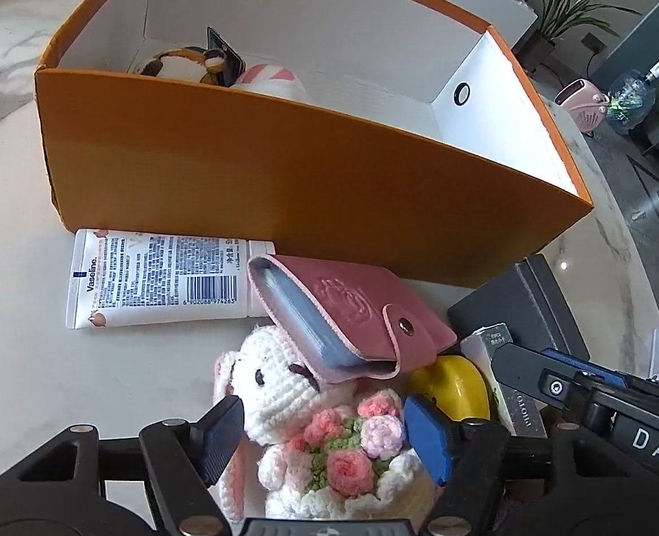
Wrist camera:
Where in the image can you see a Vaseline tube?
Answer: x=156, y=279
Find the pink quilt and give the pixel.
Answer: I can't find the pink quilt in this picture.
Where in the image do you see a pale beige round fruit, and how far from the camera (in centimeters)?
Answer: The camera can't see the pale beige round fruit from here.
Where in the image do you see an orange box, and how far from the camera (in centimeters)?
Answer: x=303, y=174, 19cm
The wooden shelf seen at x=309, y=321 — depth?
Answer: I can't find the wooden shelf in this picture.
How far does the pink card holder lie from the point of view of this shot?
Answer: 18cm
